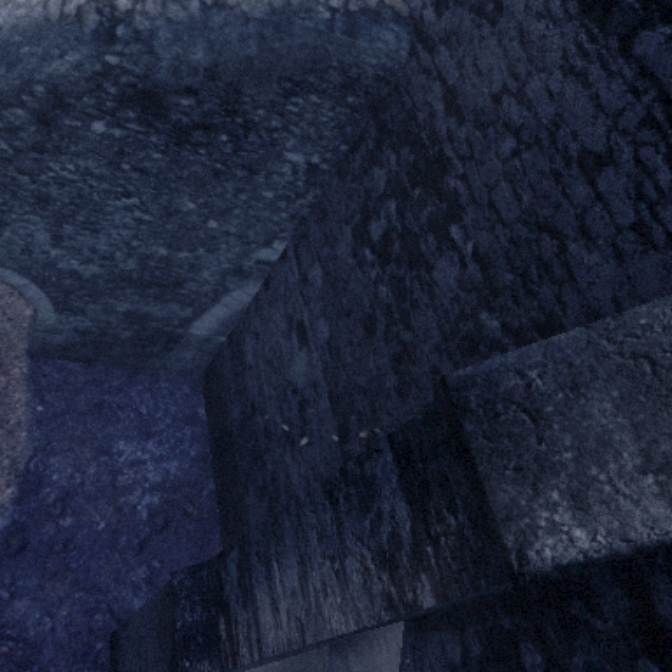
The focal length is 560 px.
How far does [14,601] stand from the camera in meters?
4.97

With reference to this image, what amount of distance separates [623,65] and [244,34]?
240 cm

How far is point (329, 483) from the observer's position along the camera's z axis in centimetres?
253

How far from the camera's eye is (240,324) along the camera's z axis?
6.12m

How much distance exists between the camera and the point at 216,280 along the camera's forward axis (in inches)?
221

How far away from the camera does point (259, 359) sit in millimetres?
5632

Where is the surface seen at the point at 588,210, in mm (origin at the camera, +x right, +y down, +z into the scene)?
(1218, -601, 2611)

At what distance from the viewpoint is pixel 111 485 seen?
5.85 metres

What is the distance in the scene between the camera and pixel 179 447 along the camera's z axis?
21.1ft

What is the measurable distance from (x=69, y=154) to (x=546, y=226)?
11.1 feet

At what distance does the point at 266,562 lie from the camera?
291cm

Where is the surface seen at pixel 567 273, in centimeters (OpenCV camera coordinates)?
(115, -31, 269)

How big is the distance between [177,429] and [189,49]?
416 cm

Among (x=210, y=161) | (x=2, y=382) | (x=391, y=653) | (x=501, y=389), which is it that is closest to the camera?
(x=501, y=389)

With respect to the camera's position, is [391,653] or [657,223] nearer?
[657,223]

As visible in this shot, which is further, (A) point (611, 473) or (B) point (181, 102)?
(B) point (181, 102)

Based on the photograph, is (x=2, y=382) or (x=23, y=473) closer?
(x=23, y=473)

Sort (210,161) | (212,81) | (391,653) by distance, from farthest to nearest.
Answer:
(210,161)
(212,81)
(391,653)

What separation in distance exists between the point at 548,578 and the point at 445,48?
3284 mm

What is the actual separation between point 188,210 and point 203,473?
3.05m

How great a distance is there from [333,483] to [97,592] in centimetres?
391

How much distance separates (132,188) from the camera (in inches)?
178

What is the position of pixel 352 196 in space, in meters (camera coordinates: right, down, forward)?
(0.14, -1.10, 4.41)
